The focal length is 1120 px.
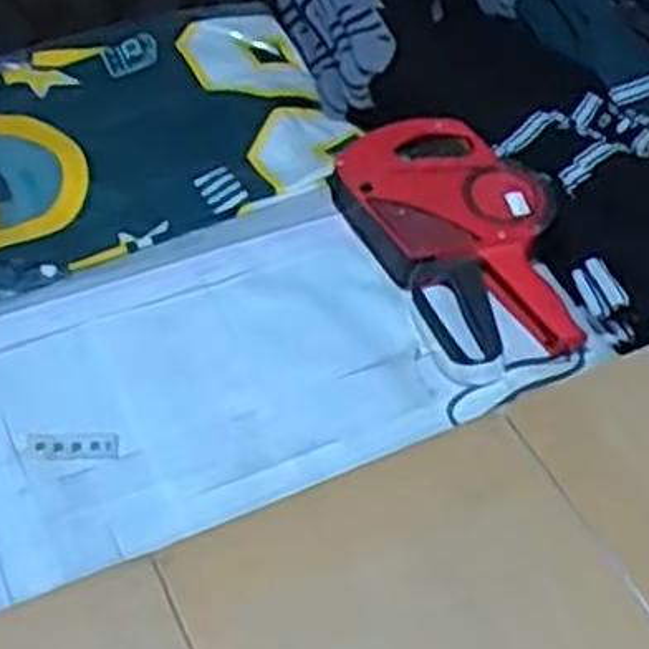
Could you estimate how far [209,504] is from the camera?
73.7cm

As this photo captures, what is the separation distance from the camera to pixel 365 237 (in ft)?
2.850

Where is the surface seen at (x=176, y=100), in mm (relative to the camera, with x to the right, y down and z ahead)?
(-129, -196, 966)

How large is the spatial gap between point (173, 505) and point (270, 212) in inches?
10.75

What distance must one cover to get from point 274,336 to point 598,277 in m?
0.242

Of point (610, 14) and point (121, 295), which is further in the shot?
point (610, 14)

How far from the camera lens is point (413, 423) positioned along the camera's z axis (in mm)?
781

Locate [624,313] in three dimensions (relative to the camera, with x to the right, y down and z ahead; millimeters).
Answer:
(219, -9, 850)

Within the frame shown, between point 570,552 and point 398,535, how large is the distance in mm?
101

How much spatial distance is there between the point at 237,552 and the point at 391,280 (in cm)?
26.0

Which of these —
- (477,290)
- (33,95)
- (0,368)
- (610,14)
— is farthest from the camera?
(610,14)

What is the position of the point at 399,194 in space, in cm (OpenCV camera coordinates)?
(5.7, -10.0, 86.6)

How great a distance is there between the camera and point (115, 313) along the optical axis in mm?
818

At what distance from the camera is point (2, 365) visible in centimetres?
77.2

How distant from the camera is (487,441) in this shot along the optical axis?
748mm

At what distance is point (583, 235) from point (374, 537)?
312mm

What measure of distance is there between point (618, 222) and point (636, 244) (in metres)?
0.022

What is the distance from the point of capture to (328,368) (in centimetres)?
80.4

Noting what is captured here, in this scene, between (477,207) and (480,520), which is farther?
(477,207)

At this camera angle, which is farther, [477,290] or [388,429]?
[477,290]

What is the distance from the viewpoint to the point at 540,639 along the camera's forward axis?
67.0 centimetres

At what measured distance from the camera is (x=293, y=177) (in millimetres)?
938

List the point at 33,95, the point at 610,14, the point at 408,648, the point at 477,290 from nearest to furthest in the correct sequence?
the point at 408,648 → the point at 477,290 → the point at 33,95 → the point at 610,14
